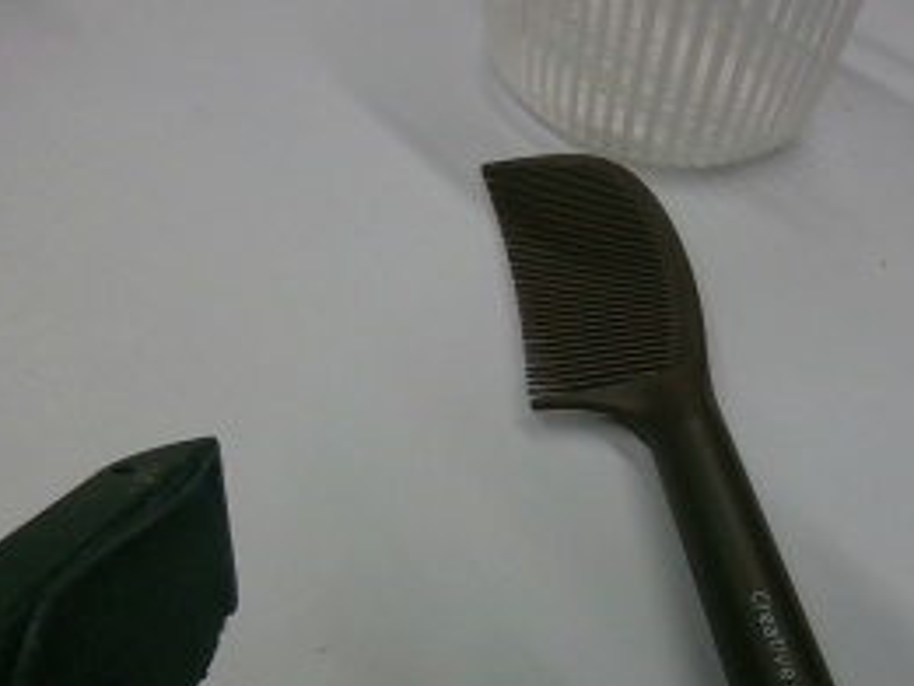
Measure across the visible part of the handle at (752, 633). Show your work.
Physical size ≈ 1.7 cm
Edge pixels: (719, 647), (803, 612)
Apparent size = sqrt((803 - 719)^2 + (647 - 612)^2) = 91 px
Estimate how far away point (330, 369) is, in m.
0.197
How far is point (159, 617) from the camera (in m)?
0.070
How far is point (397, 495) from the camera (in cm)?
17.6
